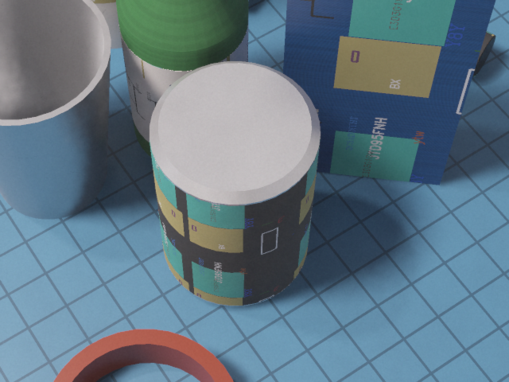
Compute the depth difference, the surface at 312,218 minus the surface at 264,185. Measure in centimeters.
About 11.8 cm.

Estimate how far from the lens the can at 235,180 is. Measure in centimeters.
About 46.7 cm.

How long would a straight line from the can at 235,180 to the surface at 102,5 be? Measure in centimeters.
About 18.3 cm.

